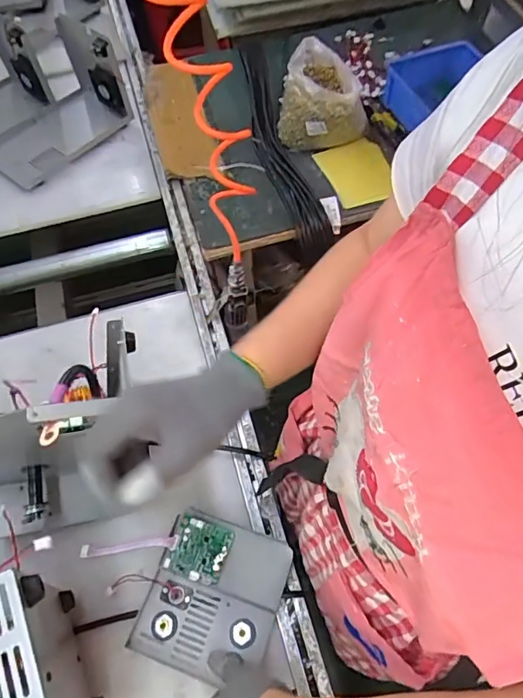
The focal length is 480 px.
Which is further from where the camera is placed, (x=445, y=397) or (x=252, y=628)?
(x=252, y=628)

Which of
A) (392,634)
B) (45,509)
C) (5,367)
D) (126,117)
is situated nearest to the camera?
(392,634)

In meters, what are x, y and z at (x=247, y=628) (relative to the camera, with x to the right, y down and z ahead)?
(-0.016, 0.333, 0.582)

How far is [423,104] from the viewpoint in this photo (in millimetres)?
1010

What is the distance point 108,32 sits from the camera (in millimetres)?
1332

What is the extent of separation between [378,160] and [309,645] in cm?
95.8

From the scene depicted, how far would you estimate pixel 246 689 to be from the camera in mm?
517

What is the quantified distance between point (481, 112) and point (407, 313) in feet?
0.376

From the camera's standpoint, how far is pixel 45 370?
77.8 centimetres

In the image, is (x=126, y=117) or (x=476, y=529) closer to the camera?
(x=476, y=529)

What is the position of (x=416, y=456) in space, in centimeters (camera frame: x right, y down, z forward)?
(8.9, 6.2, 27.6)

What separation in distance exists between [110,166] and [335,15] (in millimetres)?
705

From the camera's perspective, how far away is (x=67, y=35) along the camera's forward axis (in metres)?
0.927

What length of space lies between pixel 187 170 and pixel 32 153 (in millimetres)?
312

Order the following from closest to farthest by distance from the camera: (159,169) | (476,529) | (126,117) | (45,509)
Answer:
(476,529), (45,509), (159,169), (126,117)

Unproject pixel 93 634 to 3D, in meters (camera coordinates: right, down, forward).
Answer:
(-0.204, 0.348, 0.602)

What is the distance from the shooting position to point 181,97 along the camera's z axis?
114.6 centimetres

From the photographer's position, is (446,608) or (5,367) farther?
(5,367)

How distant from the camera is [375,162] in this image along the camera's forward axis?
1.108 meters

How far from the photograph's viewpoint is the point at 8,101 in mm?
1053

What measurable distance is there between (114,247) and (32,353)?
0.258m

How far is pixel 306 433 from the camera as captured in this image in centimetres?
54.3

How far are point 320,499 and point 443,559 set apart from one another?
22.6cm
